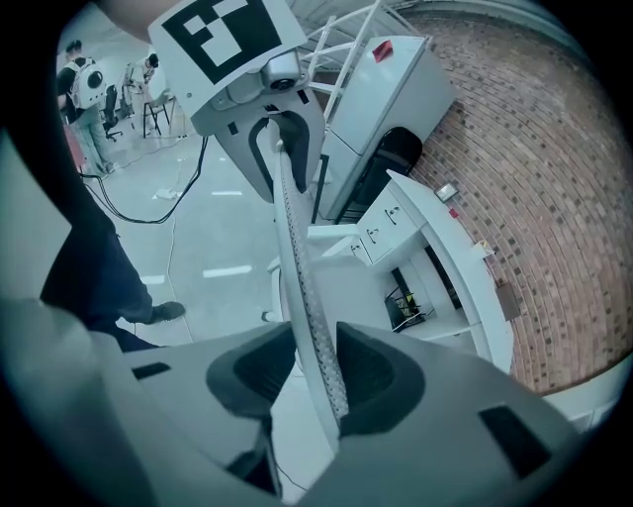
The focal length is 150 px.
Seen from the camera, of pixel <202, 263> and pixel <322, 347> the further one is pixel <202, 263>.
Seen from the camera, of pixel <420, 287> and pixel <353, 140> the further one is pixel <420, 287>.
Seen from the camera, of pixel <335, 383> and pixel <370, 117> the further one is pixel <370, 117>.
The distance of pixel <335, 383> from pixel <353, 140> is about 1163 mm.
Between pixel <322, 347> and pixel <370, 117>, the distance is 1107 mm.
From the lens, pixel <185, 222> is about 885 mm away.
